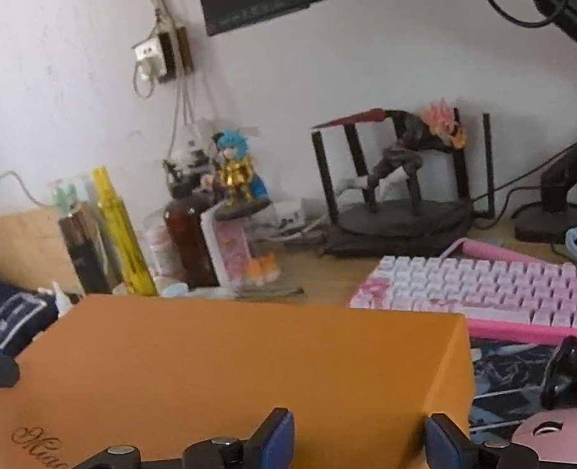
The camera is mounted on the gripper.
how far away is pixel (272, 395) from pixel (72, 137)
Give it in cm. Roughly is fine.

123

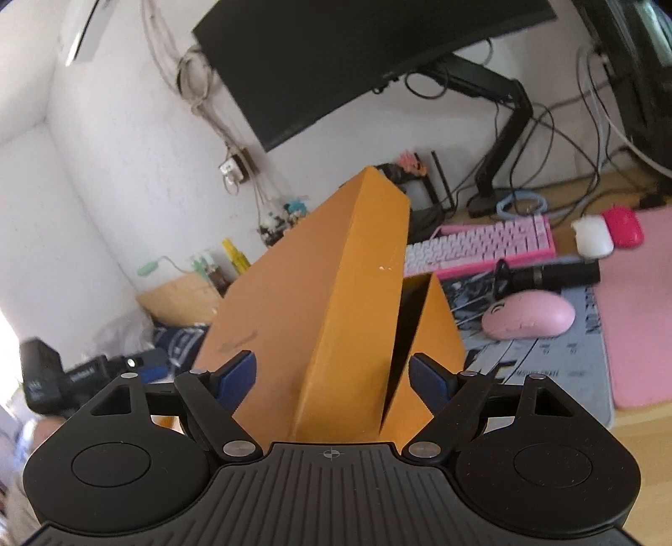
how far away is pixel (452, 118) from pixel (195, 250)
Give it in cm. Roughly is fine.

122

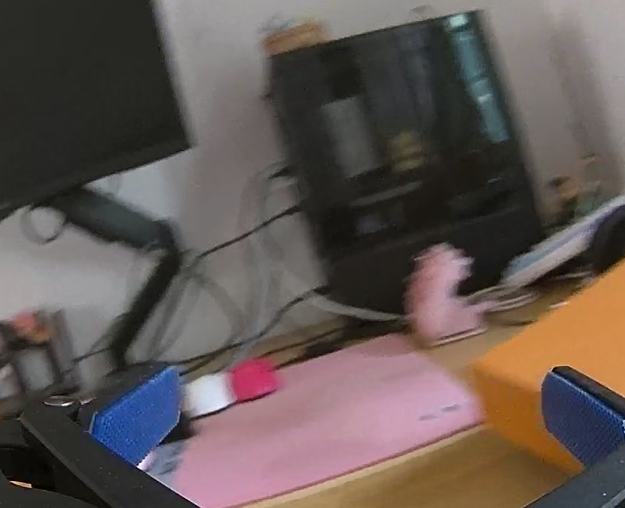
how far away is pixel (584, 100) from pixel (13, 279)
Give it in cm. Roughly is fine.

112

